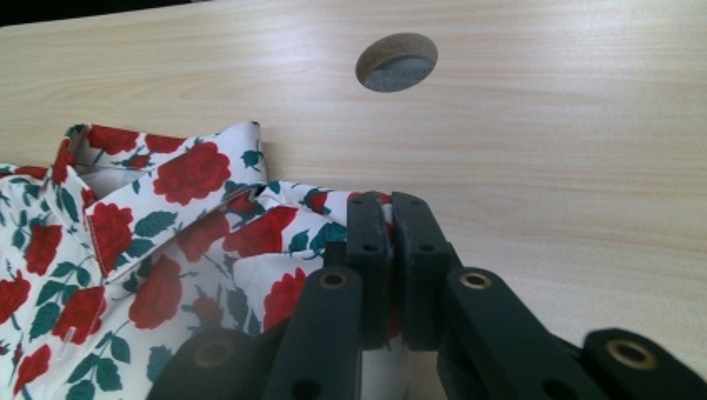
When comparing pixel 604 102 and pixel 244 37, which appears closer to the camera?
pixel 604 102

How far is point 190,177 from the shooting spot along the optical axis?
185 millimetres

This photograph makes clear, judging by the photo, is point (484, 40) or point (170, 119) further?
point (170, 119)

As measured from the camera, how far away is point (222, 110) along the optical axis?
243mm

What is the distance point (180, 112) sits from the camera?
25.6 centimetres

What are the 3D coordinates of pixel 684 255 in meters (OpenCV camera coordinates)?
(0.117, 0.020, 0.127)

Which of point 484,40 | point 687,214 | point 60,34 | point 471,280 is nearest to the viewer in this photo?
point 471,280

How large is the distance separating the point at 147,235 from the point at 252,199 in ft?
0.179

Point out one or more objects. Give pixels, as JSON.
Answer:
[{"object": "collar", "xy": [179, 172]}]

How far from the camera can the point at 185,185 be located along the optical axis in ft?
0.602

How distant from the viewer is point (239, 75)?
0.840 feet

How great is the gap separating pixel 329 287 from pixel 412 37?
7.82 inches

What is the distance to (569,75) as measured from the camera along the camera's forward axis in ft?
0.582

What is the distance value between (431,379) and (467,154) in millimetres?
102

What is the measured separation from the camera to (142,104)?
27.5 centimetres

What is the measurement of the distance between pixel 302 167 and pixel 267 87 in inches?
3.04

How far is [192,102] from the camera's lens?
0.257 meters

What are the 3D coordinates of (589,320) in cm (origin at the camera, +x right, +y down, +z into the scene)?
(8.3, 4.3, 12.6)
